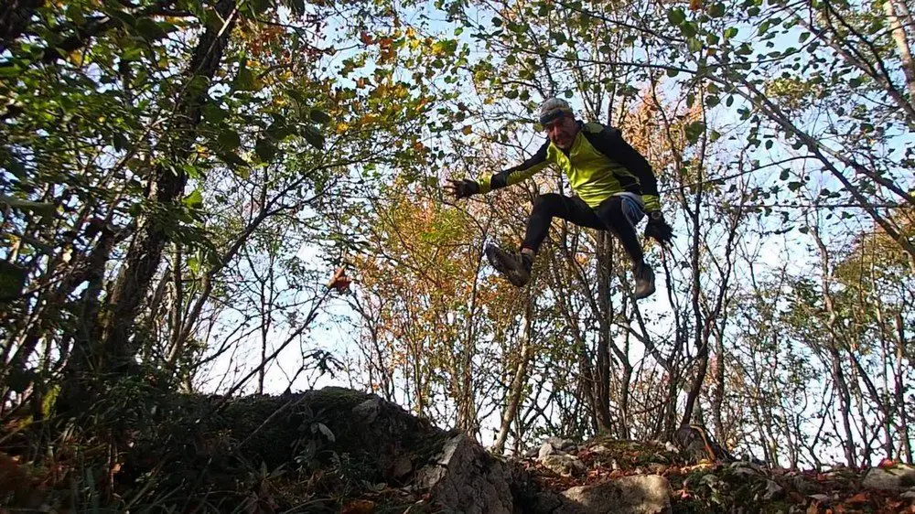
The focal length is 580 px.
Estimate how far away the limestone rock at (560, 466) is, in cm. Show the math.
Edges: (541, 464), (583, 465)
True size ≈ 28.7 cm
Apparent size = √((583 - 541)² + (465 - 464)²) = 42 px
Depth = focal length × true size / apparent size = 580 × 28.7 / 42 = 396.3 cm
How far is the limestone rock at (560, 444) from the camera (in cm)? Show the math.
Edges: (544, 440), (574, 446)
True size ≈ 23.6 cm
Apparent size = √((574 - 544)² + (446 - 440)²) = 31 px
Depth = focal length × true size / apparent size = 580 × 23.6 / 31 = 441.5 cm
